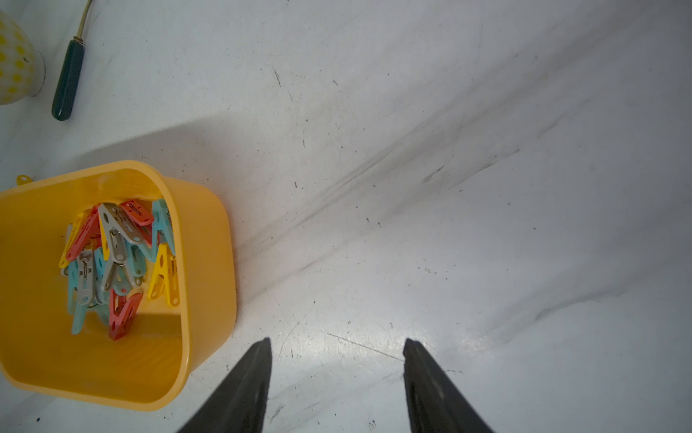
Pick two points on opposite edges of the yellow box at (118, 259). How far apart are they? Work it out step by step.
Actual size ≈ 16.8 cm
Endpoints: (118, 162), (118, 406)
Apparent size = 406 - 162 = 244 px
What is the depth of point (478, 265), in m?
0.163
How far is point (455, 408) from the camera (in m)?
0.062
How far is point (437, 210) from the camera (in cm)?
17.0
